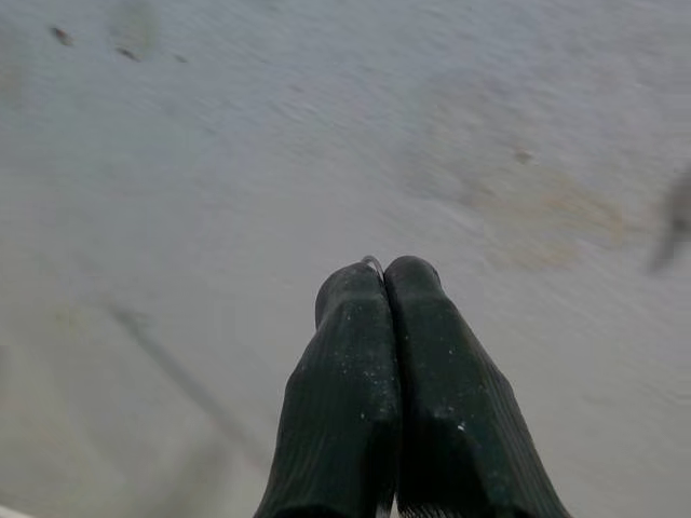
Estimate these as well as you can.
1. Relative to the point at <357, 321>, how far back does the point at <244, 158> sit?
168 mm
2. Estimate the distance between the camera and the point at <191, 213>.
273 mm
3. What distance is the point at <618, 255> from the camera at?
204 mm
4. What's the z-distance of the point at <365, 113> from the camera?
204 mm
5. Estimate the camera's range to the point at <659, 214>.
188 mm
